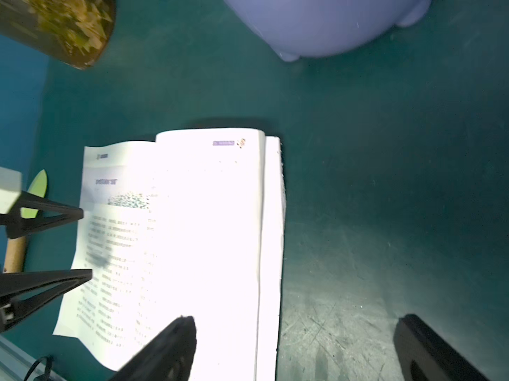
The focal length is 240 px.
If every pixel's y were replaced by height minus y, which side would the exposed inner page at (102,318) land on, right or left? Return JSON.
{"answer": "left"}
Shifting the gripper to the camera's left: is that moving closer to the exposed inner page? Return JSON.
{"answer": "yes"}
Which of the book or the exposed inner page would a wiper moving downward from the image's top border reach sooner? Return JSON.
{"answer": "the book"}
